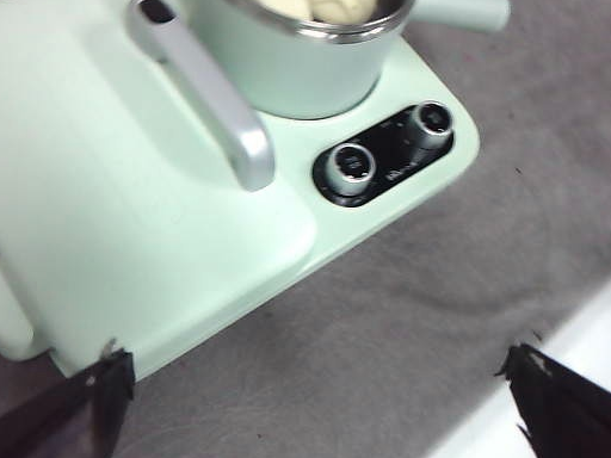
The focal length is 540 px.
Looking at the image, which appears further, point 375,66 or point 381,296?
point 381,296

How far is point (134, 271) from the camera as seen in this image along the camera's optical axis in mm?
300

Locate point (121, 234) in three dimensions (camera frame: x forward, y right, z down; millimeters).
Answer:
(307, -103, 3)

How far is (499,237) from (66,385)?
1.390 feet

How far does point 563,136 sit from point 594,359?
0.226 m

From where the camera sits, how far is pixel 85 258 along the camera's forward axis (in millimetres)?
298

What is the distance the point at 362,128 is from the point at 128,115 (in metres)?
0.170

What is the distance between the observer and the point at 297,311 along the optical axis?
1.316 feet

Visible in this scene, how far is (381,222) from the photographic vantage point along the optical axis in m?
0.383

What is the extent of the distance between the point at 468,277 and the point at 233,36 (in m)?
0.261

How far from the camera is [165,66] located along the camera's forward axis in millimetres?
359

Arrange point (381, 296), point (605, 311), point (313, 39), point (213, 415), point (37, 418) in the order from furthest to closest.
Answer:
point (605, 311), point (381, 296), point (213, 415), point (313, 39), point (37, 418)

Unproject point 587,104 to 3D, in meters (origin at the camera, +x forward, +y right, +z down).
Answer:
(0.566, 0.297, -0.131)

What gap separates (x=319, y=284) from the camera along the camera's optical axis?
16.31 inches

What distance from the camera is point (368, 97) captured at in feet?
1.407

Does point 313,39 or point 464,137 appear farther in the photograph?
point 464,137

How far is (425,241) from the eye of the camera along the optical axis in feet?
1.478

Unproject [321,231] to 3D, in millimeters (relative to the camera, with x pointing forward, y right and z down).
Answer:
(366, 11, 2)

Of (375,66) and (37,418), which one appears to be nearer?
(37,418)

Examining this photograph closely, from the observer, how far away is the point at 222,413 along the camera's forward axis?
0.361 meters

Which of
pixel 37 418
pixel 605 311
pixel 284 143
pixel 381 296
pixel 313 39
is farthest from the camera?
pixel 605 311

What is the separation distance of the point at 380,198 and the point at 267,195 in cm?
9.4

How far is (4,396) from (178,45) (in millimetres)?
240
